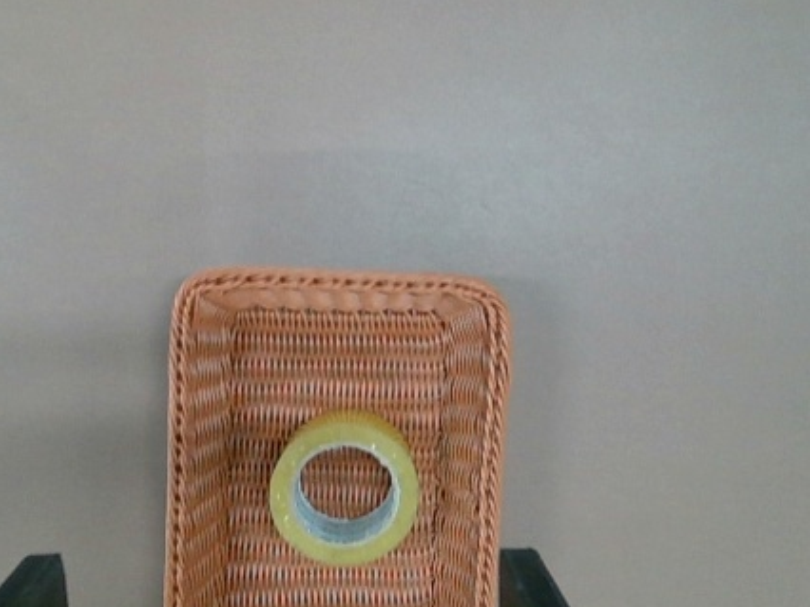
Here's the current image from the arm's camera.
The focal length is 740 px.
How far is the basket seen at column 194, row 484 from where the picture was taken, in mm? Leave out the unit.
555

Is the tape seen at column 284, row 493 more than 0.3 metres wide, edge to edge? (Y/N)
N

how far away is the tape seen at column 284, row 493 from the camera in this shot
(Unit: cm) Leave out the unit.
55.3

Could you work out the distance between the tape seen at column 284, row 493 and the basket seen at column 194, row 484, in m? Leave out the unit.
0.068

